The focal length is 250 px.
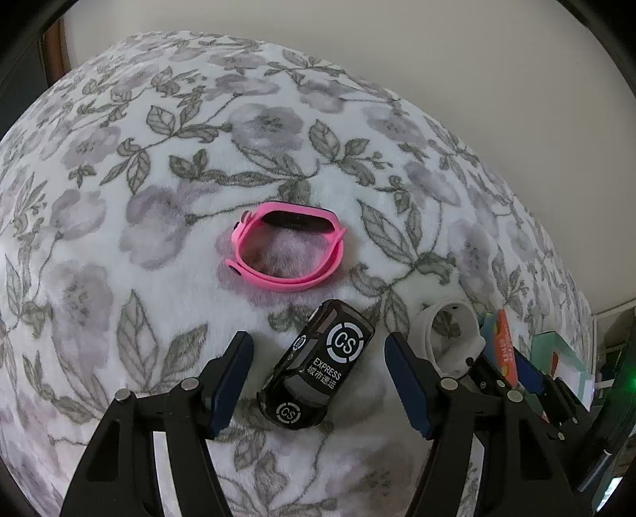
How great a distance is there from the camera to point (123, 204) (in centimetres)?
12.0

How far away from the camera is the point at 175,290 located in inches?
4.62

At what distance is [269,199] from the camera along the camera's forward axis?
0.15 meters

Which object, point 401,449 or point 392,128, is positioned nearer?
point 401,449

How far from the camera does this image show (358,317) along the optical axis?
0.381 ft

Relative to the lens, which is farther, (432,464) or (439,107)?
(439,107)

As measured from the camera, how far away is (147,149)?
0.448ft

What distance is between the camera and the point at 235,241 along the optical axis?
0.12 m

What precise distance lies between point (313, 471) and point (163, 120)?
279 millimetres

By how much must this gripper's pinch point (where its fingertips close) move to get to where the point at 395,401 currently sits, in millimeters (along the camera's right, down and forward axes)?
(49, 45, 0)

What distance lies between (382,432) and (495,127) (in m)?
0.39

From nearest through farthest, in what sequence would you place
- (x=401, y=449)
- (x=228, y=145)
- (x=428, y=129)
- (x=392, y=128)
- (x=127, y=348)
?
(x=127, y=348) → (x=401, y=449) → (x=228, y=145) → (x=392, y=128) → (x=428, y=129)

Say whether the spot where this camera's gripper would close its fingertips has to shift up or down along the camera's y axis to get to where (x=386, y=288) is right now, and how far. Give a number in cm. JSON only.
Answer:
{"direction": "up", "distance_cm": 2.5}

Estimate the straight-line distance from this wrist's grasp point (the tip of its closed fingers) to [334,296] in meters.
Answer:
0.03

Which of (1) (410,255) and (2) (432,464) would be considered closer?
(2) (432,464)

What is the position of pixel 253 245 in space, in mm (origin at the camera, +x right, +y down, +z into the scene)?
(-37, -16, 137)

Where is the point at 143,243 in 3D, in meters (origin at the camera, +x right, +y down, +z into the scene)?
(-0.103, -0.018, 0.118)

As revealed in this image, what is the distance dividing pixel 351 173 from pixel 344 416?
16.8 cm

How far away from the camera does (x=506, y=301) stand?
0.617 feet

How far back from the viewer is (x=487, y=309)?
0.18 metres

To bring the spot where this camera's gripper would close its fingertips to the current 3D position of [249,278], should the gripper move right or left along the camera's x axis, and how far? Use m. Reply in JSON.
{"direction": "left", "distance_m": 0.034}

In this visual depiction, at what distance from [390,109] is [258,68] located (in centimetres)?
16.2

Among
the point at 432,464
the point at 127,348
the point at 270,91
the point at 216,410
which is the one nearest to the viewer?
the point at 432,464

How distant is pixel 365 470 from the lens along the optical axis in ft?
0.37

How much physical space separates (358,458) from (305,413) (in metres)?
0.05

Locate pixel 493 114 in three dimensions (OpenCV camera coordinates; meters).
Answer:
(0.244, -0.219, 0.216)

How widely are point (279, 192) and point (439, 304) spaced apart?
127 mm
